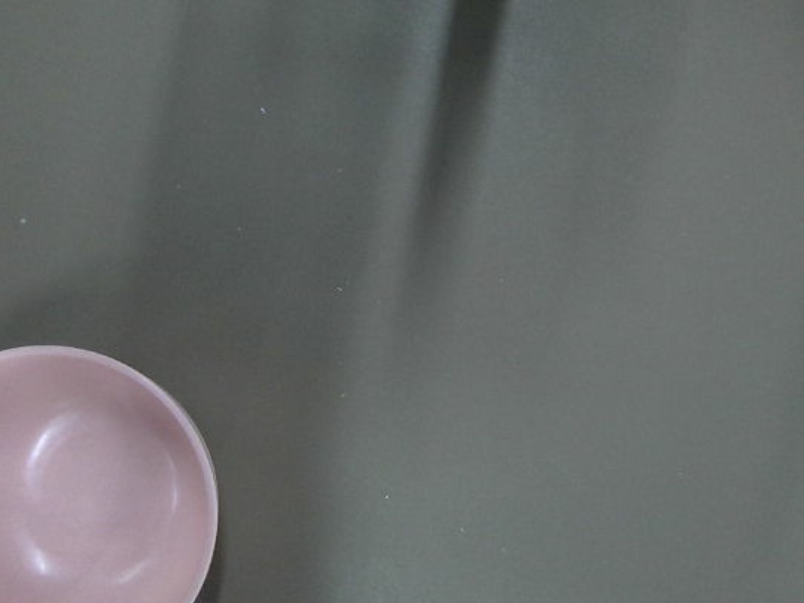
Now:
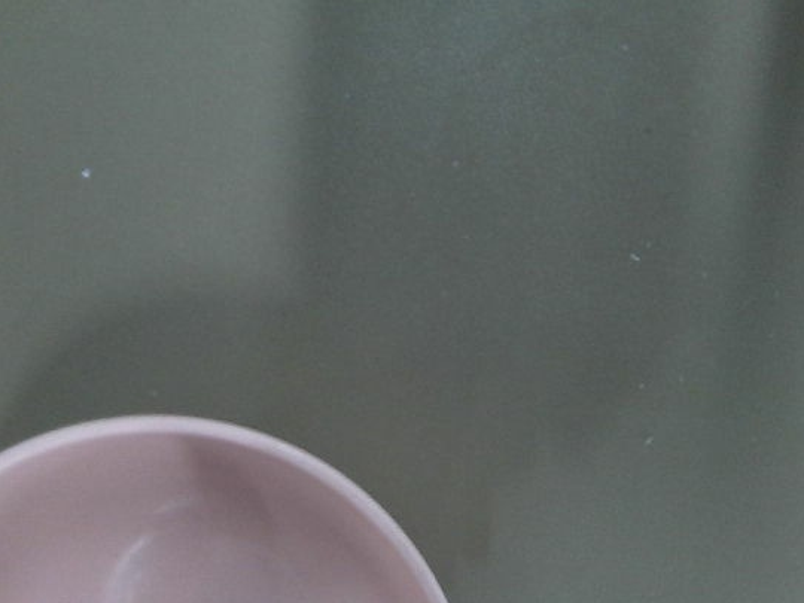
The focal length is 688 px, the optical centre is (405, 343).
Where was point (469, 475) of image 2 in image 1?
[239, 407]
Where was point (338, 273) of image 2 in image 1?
[170, 286]
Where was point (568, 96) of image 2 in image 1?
[307, 194]
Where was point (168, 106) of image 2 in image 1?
[77, 185]
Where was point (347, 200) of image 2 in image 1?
[178, 245]
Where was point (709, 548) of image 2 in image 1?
[375, 456]
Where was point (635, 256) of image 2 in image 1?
[340, 287]
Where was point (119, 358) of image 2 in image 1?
[39, 328]
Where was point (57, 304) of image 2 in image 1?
[4, 294]
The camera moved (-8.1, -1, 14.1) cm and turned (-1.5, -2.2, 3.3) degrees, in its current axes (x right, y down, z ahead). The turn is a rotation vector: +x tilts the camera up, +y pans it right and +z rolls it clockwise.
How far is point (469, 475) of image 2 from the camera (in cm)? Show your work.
Same point in image 1: (239, 407)
Lens distortion: small
Corrected for the turn = (239, 407) rotated by (1.5, 2.2, -3.3) degrees = (270, 397)
Disparity in x = 270 - 469 = -199 px
Pixels from centre = 270 - 405 = -135 px
Depth = (focal length · move right - pixels from centre · move ahead) / disparity = (688 · (-8.1) - (-135) · 14.1) / (-199) = (-5572.8 - (-1903.5)) / (-199) = -3669.3 / (-199) = 18.4 cm
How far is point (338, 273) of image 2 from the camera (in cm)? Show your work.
Same point in image 1: (170, 286)
Lens distortion: small
Corrected for the turn = (170, 286) rotated by (1.5, 2.2, -3.3) degrees = (195, 281)
Disparity in x = 195 - 338 = -143 px
Pixels from centre = 195 - 405 = -210 px
Depth = (focal length · move right - pixels from centre · move ahead) / disparity = (688 · (-8.1) - (-210) · 14.1) / (-143) = (-5572.8 - (-2961)) / (-143) = -2611.8 / (-143) = 18.3 cm
